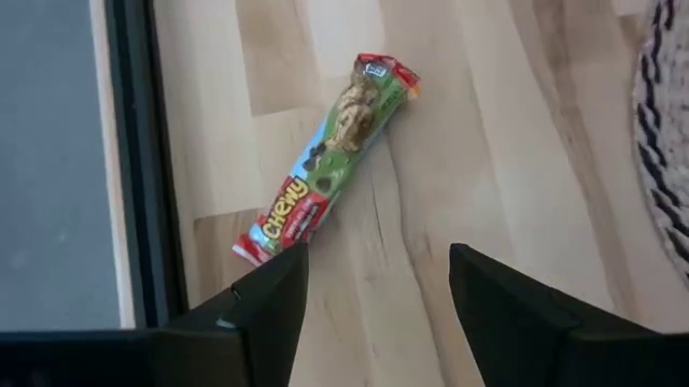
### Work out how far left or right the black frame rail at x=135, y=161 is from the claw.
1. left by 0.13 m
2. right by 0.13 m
1

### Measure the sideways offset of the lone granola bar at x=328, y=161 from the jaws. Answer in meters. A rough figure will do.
left by 0.02 m

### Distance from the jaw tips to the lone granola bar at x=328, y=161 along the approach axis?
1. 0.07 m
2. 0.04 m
1

